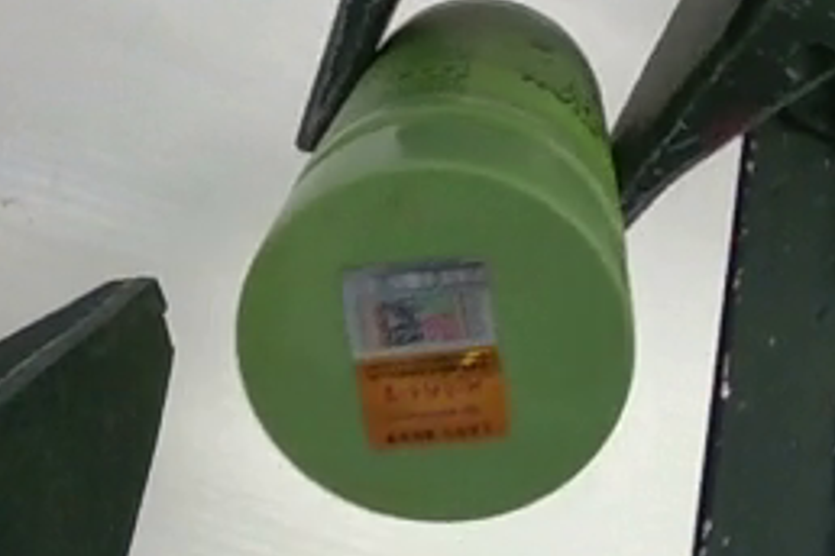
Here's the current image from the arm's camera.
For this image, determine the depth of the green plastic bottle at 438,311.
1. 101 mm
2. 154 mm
2
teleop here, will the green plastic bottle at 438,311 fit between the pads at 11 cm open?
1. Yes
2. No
1
